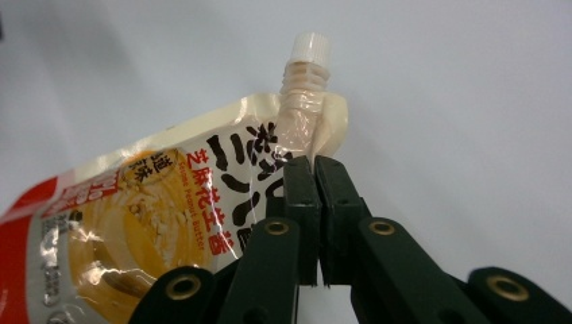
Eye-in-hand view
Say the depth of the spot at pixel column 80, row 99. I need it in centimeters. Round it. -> 17 centimeters.
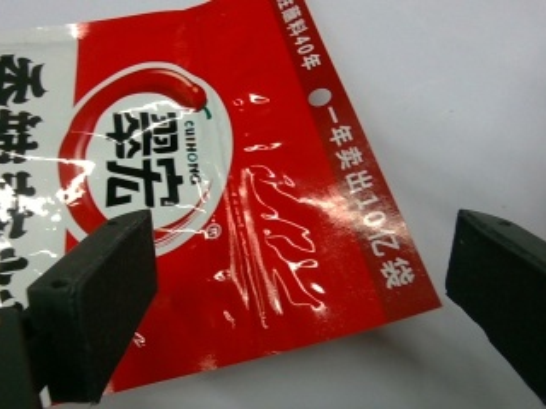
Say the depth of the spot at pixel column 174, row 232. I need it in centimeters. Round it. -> 12 centimeters.
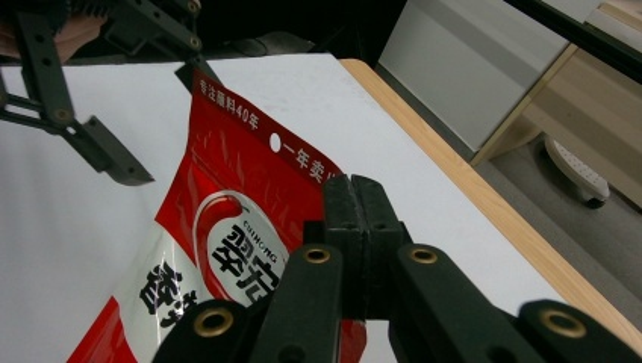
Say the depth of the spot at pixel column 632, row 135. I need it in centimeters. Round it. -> 106 centimeters.
